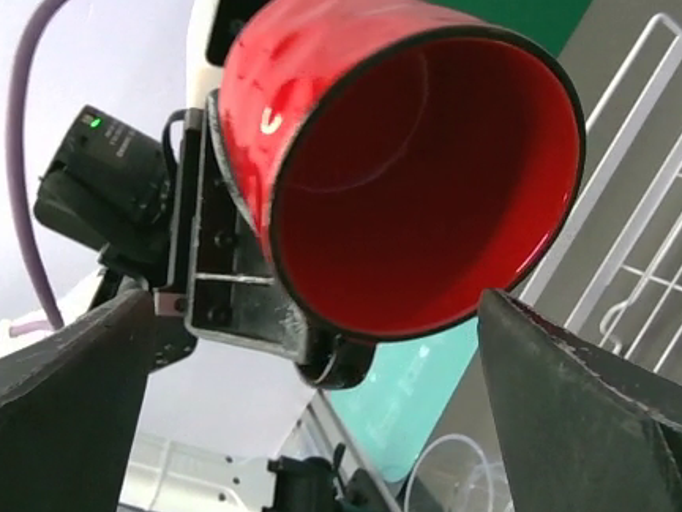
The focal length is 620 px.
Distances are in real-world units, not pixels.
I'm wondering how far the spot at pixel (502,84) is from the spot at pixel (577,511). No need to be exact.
roughly 115 millimeters
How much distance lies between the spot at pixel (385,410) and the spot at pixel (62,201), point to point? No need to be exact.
roughly 545 millimeters
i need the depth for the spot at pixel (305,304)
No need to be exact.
roughly 160 millimeters
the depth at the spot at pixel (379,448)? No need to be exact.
roughly 745 millimeters
